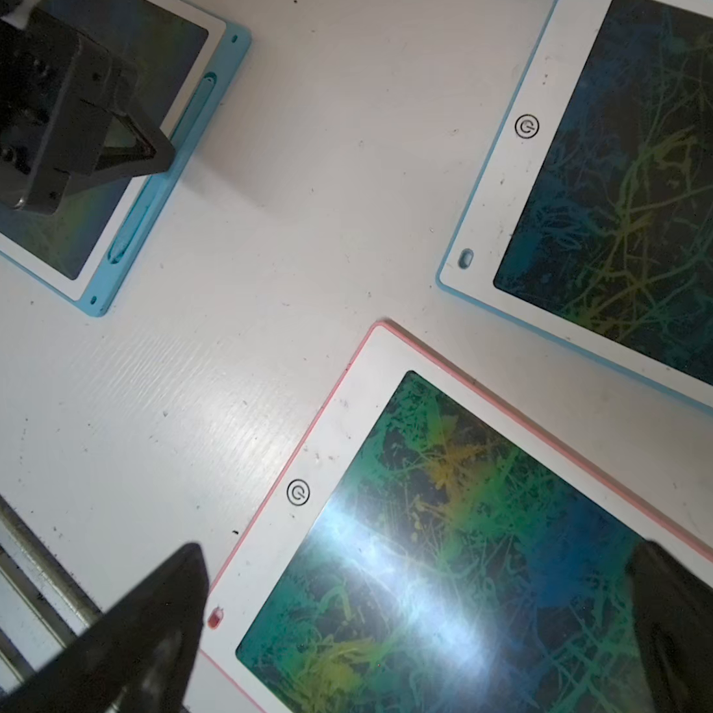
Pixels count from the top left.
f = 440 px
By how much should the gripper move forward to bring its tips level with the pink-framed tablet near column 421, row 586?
7.7 cm.

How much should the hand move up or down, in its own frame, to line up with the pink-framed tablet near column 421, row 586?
Down by 11.5 cm.

